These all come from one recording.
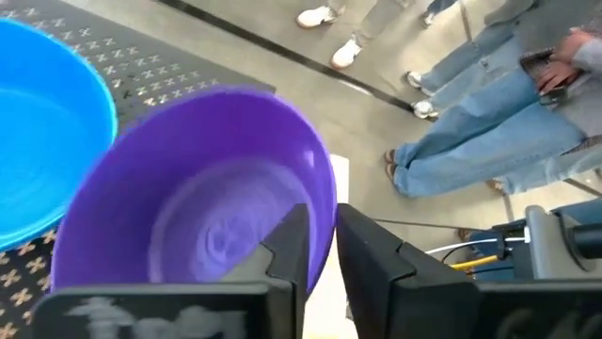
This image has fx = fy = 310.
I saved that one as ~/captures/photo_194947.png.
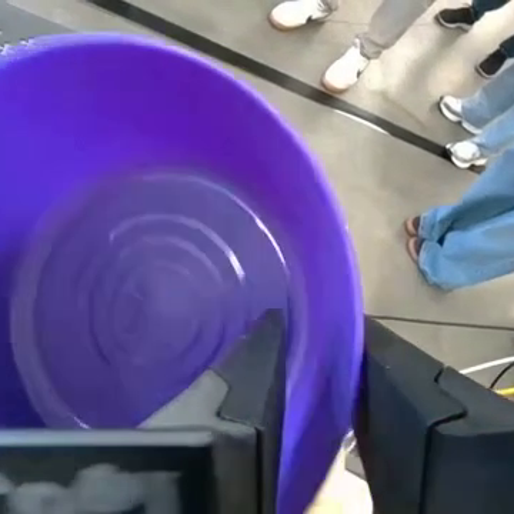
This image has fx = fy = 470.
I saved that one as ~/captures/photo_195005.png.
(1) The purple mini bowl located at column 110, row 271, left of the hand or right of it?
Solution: left
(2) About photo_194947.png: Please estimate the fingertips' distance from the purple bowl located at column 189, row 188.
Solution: 7.5 centimetres
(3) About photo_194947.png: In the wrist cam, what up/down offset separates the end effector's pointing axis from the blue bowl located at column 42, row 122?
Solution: up by 1.8 centimetres
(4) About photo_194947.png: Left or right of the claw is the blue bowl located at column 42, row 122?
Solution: left
